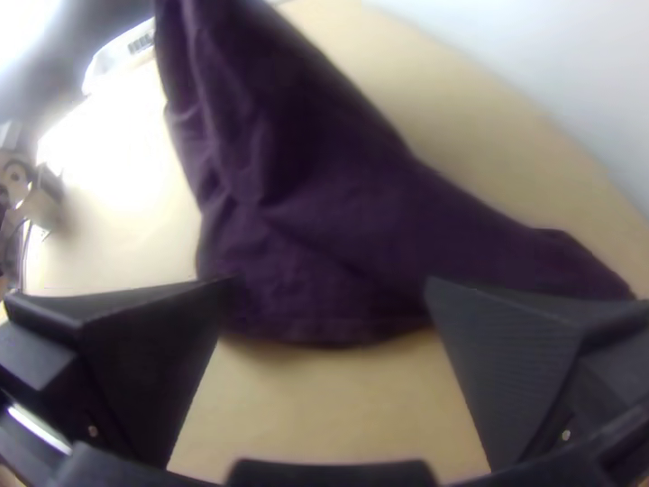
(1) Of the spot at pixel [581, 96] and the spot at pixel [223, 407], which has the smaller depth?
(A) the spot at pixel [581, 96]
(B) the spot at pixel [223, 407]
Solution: B
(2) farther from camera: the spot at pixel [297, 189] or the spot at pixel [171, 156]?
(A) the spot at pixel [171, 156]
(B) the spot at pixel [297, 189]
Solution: A
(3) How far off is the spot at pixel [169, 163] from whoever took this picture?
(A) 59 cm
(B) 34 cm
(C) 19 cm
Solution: B
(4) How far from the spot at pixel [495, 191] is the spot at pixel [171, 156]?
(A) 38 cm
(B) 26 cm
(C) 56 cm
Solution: A
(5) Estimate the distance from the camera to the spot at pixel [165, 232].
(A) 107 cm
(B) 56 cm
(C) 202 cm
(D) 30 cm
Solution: D
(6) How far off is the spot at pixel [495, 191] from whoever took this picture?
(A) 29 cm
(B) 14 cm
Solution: A
